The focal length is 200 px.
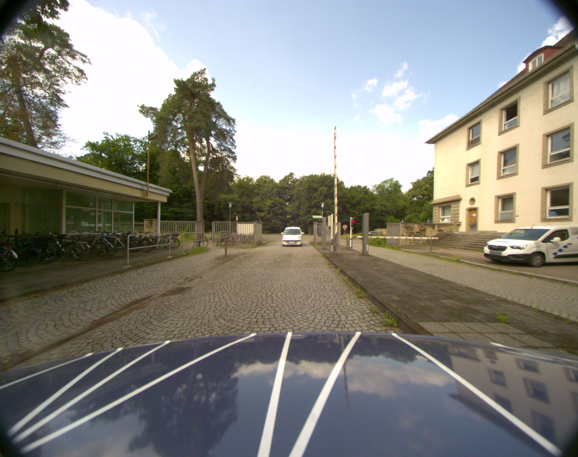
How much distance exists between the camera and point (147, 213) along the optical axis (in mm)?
44785

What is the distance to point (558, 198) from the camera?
14.4 metres

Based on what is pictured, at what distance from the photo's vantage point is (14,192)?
8.87 m

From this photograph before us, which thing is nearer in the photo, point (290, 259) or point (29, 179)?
point (29, 179)

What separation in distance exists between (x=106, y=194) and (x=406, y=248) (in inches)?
802

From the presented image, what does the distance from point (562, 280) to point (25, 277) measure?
56.6 ft

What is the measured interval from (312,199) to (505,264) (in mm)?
52783

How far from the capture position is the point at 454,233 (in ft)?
65.4

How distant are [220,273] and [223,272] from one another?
0.11 meters

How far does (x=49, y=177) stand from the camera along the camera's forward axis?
6.85 meters

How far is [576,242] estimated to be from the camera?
872cm

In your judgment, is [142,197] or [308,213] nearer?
[142,197]

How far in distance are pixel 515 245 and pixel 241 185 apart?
64831 mm

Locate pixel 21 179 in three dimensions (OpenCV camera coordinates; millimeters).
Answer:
(-8523, -1616, 6434)

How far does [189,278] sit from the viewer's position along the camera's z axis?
7193mm

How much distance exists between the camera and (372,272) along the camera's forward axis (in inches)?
265

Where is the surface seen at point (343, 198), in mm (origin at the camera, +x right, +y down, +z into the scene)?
(16628, -9984, 63027)

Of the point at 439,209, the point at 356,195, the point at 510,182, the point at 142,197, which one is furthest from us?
the point at 356,195

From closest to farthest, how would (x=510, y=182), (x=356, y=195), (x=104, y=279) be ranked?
(x=104, y=279), (x=510, y=182), (x=356, y=195)

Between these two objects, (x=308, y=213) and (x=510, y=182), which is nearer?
(x=510, y=182)

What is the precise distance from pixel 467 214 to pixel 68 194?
93.6ft

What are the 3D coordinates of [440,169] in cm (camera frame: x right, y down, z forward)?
(1692, -682, 2278)

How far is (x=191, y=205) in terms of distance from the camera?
157 feet
